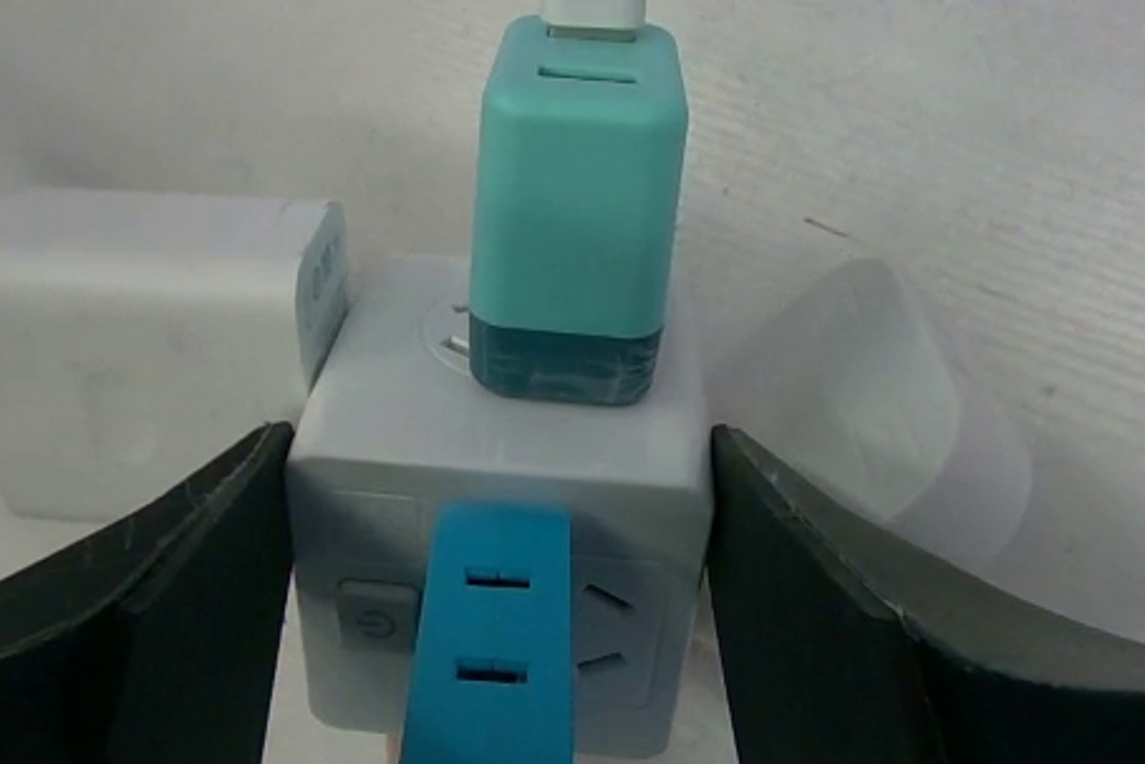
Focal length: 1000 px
Question: Suppose the flatter white block seen at x=127, y=329 stays put and the teal plug is blown toward it. Would the teal plug drift to the right in the photo?
Answer: No

Question: To swap the places of the flatter white block seen at x=127, y=329 and the teal plug, which way in the image must the teal plug move, left or right?
Answer: Left

Question: Viewing this photo on a small screen that starts at the top and scrolls down, which of the flatter white block seen at x=127, y=329 or the teal plug comes into view last?
Answer: The flatter white block

